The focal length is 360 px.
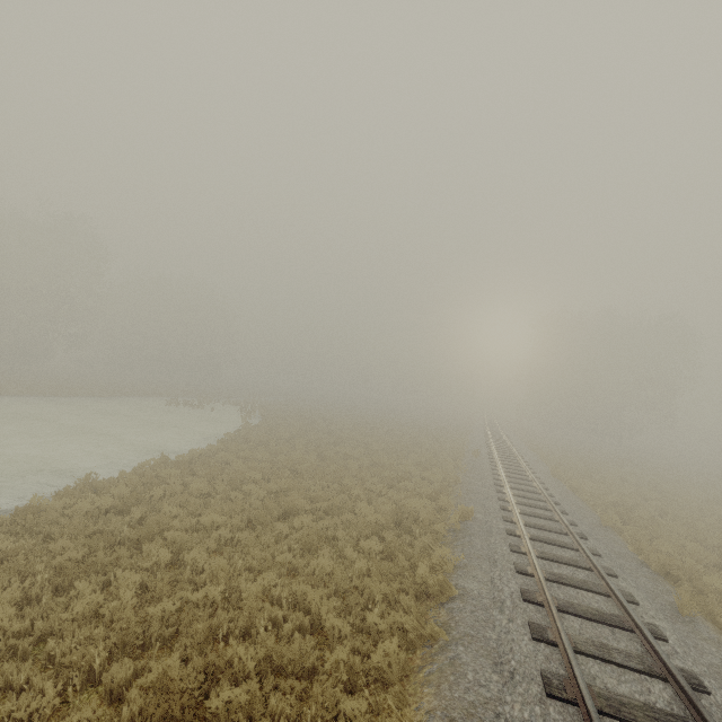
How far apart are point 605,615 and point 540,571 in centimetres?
136

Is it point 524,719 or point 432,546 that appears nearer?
point 524,719

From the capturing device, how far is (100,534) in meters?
8.87

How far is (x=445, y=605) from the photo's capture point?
741 cm

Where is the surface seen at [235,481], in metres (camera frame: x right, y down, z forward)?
(-4.56, 4.36, 13.09)

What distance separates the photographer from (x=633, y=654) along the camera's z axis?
6.13m

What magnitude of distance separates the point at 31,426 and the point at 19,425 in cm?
57

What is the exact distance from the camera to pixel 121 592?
6.31 meters

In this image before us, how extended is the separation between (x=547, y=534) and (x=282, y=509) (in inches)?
334

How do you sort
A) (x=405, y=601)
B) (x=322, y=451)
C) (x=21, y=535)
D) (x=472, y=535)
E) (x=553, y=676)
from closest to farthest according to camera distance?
1. (x=553, y=676)
2. (x=405, y=601)
3. (x=21, y=535)
4. (x=472, y=535)
5. (x=322, y=451)

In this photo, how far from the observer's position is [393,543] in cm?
965

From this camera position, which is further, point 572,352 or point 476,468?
point 572,352

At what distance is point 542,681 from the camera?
5344 mm

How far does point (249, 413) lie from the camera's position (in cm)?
3134

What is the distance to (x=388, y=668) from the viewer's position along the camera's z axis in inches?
224

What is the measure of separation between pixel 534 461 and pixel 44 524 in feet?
86.6

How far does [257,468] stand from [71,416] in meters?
18.2

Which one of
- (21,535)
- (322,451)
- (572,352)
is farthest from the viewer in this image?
(572,352)

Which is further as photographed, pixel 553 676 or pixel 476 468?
pixel 476 468
